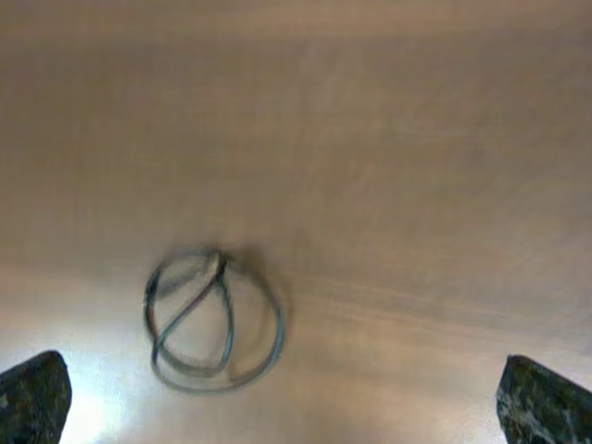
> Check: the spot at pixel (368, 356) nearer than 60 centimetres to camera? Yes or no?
yes
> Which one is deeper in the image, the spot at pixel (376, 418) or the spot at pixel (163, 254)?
spot at pixel (163, 254)
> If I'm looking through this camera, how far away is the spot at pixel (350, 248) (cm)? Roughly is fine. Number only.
42
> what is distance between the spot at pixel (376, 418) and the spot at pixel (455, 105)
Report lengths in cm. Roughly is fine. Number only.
30
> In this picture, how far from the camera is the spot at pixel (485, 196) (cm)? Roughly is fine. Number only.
39
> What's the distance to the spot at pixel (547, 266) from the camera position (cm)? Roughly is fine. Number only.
38
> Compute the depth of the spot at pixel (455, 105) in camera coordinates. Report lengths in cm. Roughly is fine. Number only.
40
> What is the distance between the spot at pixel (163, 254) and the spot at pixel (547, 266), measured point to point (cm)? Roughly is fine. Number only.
37
